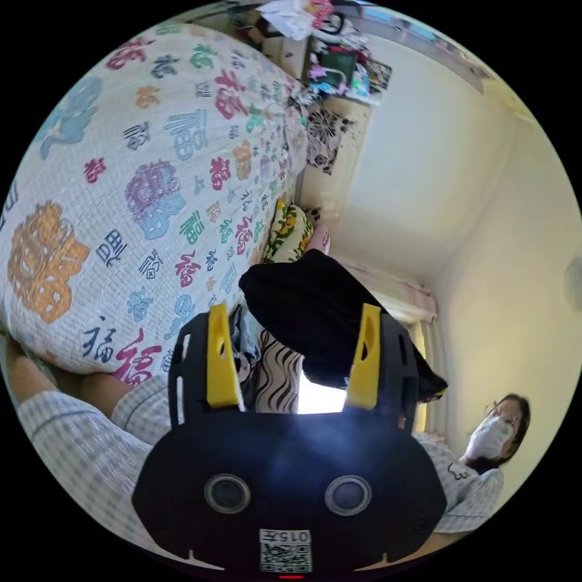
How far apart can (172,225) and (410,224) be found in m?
2.376

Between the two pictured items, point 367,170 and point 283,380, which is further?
point 367,170

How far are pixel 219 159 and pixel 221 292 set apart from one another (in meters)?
0.544

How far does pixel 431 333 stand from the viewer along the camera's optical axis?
1837 millimetres

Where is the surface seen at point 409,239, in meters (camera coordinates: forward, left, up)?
(1.886, -1.556, 0.770)

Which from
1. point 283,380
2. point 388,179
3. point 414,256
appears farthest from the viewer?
point 414,256

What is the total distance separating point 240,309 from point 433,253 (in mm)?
2589

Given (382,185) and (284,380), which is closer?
(284,380)

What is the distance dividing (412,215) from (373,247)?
686 mm

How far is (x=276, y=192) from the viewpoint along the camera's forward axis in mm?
1063

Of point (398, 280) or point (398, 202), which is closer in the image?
point (398, 202)

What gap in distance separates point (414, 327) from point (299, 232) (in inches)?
80.08

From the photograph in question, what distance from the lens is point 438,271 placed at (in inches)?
81.16

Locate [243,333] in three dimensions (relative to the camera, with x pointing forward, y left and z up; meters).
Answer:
(0.907, 0.277, -0.201)

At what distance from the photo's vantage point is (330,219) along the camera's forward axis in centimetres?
189.9

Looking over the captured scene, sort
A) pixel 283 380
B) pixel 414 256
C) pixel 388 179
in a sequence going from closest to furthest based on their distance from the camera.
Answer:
pixel 283 380, pixel 388 179, pixel 414 256

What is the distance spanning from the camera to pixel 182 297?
466 millimetres

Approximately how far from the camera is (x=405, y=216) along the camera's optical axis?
1.678m

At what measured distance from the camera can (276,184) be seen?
100.2cm

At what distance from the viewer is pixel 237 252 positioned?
0.794 meters

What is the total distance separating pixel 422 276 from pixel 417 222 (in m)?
0.959

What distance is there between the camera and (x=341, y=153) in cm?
126.0

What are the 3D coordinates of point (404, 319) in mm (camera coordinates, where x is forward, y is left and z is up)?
(2019, -1509, -296)
